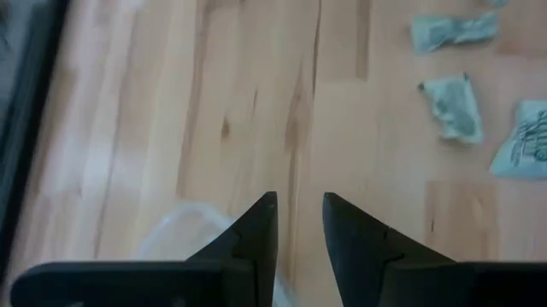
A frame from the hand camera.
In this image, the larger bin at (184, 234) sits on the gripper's left.
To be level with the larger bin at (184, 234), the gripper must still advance 12.0 cm.
